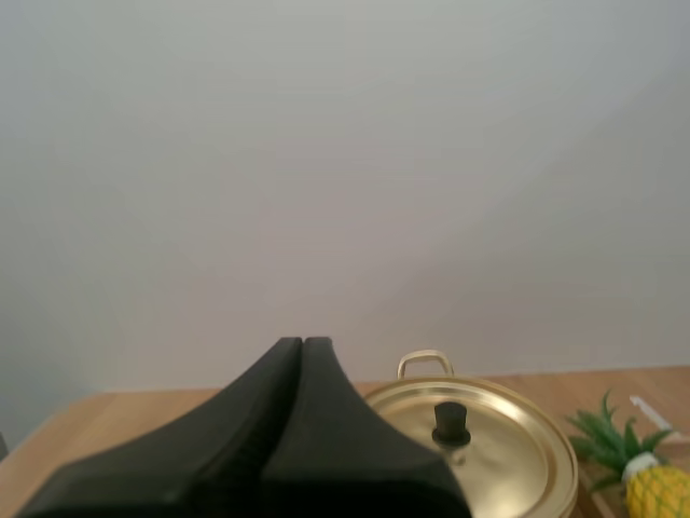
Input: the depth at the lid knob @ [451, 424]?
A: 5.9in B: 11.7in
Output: B
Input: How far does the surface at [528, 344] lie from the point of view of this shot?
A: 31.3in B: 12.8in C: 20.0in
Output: C
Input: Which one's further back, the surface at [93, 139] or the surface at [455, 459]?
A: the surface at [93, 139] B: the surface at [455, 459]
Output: A
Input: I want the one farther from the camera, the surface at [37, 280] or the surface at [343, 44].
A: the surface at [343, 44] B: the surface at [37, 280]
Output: B
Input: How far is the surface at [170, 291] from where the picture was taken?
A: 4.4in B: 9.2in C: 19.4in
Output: C
